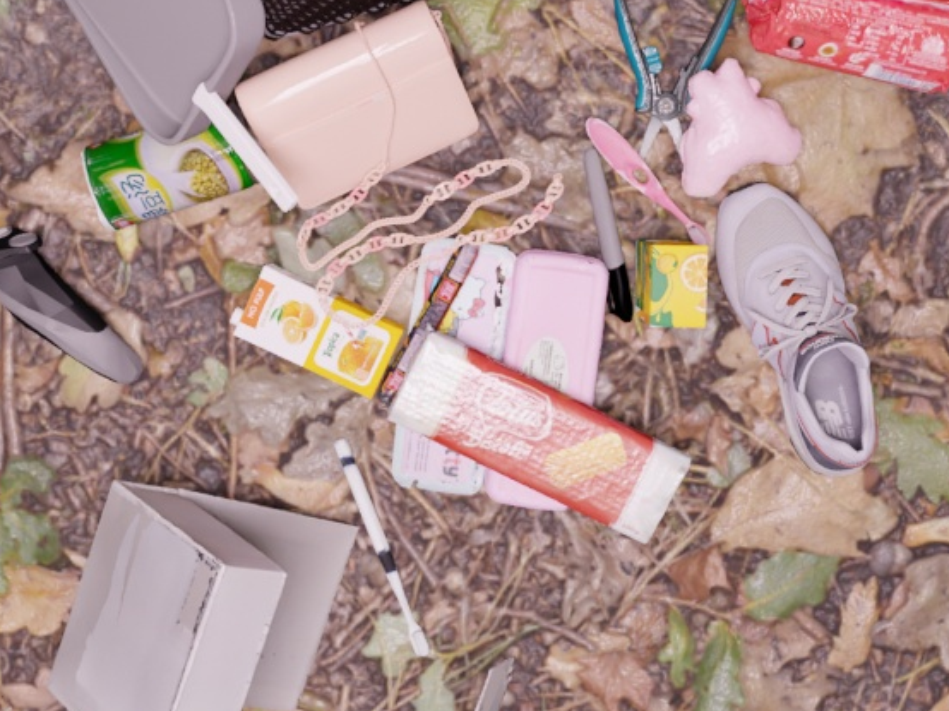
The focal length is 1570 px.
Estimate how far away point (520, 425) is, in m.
1.165
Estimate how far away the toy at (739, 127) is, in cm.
118.7
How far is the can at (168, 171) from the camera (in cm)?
118.4
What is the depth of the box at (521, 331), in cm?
121.9
